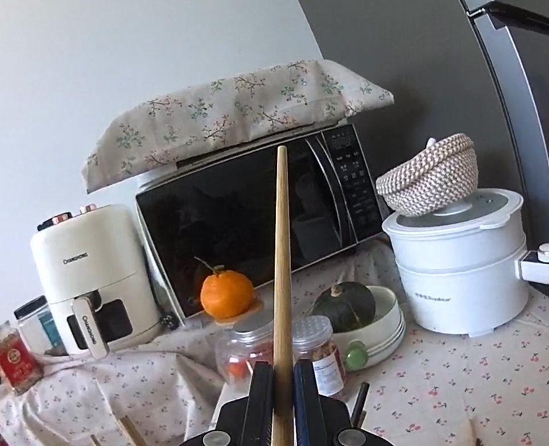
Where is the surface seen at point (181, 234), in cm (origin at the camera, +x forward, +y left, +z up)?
(59.9, 16.2, -1.7)

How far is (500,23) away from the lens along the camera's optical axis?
44.6cm

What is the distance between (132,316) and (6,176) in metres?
0.591

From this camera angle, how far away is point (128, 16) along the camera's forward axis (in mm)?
861

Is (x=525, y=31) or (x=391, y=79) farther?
(x=391, y=79)

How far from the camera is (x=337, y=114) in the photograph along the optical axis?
659 mm

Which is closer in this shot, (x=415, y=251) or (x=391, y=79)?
(x=415, y=251)

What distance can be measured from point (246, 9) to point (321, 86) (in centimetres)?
53.9

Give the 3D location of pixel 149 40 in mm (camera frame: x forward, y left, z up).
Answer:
(884, 361, 547)

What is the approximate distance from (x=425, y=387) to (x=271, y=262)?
0.362m

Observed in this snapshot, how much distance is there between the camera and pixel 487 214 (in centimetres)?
43.4

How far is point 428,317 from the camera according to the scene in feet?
1.597

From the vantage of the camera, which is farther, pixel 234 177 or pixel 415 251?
pixel 234 177

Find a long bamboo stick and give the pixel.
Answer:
[281, 280]

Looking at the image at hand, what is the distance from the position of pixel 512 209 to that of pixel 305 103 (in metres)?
0.406

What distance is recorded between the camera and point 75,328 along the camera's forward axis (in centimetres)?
59.6

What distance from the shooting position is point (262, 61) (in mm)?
974

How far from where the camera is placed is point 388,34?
71.6cm
